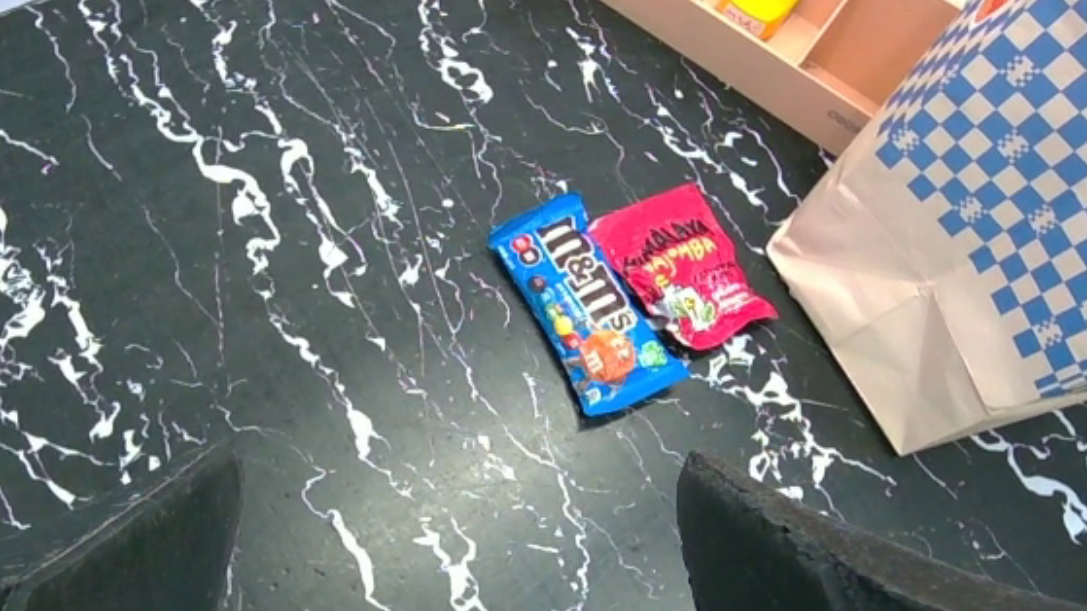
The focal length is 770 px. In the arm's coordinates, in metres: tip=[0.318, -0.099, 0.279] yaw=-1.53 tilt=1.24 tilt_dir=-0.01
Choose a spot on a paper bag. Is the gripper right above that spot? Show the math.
Paper bag: at (938, 257)
Spot straight below the gripper: (389, 591)
Gap right in the picture ≈ 0.272 m
Gap up in the picture ≈ 0.160 m
Picture right, in the arm's axes = (cos(yaw), sin(yaw)) = (cos(-1.53), sin(-1.53)) = (0.041, -0.999)
Picture up, in the arm's axes = (-sin(yaw), cos(yaw)) = (0.999, 0.041)
Move = gap right · picture right + gap up · picture up = 0.272 · (0.041, -0.999) + 0.160 · (0.999, 0.041) = (0.171, -0.265) m
Goal = tip + move = (0.318, -0.099) + (0.171, -0.265) = (0.489, -0.364) m
Distance to move = √(0.171² + (-0.265)²) = 0.315 m
Lined up (within 0.02 m)? 0.315 ≥ 0.02, so no
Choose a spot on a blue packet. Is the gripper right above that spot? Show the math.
Blue packet: at (605, 345)
Spot straight below the gripper: (389, 591)
Gap right in the picture ≈ 0.117 m
Gap up in the picture ≈ 0.134 m
Picture right, in the arm's axes = (cos(yaw), sin(yaw)) = (cos(-1.53), sin(-1.53)) = (0.041, -0.999)
Picture up, in the arm's axes = (-sin(yaw), cos(yaw)) = (0.999, 0.041)
Move = gap right · picture right + gap up · picture up = 0.117 · (0.041, -0.999) + 0.134 · (0.999, 0.041) = (0.139, -0.111) m
Goal = tip + move = (0.318, -0.099) + (0.139, -0.111) = (0.457, -0.210) m
Distance to move = √(0.139² + (-0.111)²) = 0.178 m
Lined up (within 0.02 m)? 0.178 ≥ 0.02, so no
